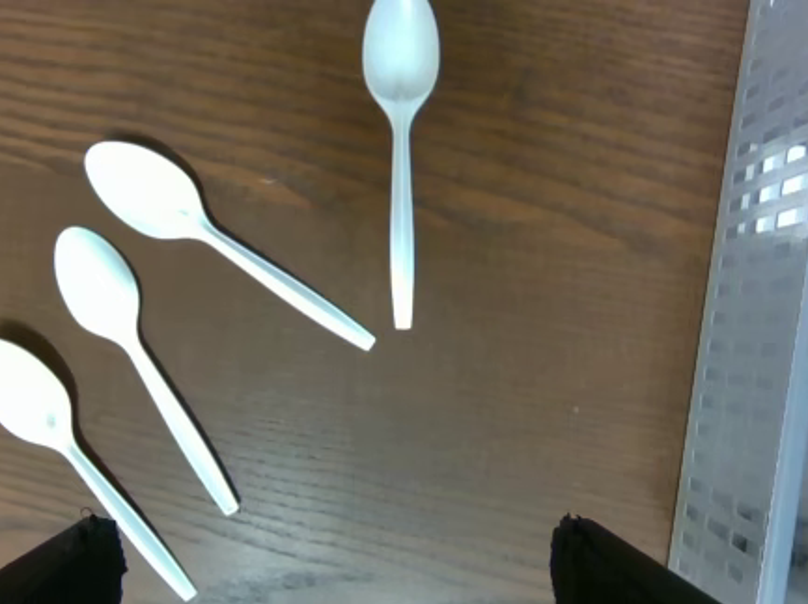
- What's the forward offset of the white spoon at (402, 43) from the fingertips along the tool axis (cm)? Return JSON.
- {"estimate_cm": 25.3}
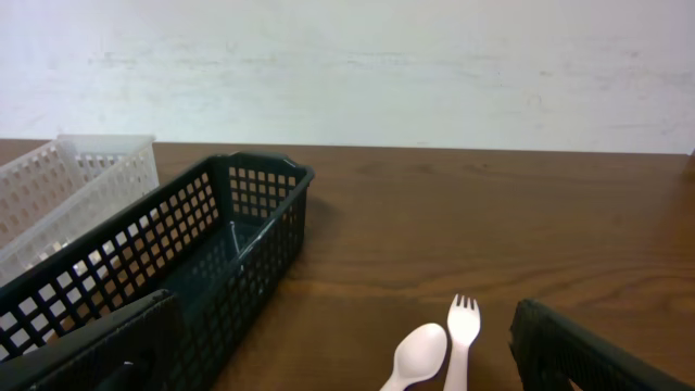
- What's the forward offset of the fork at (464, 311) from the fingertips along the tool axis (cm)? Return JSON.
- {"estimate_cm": 16.0}
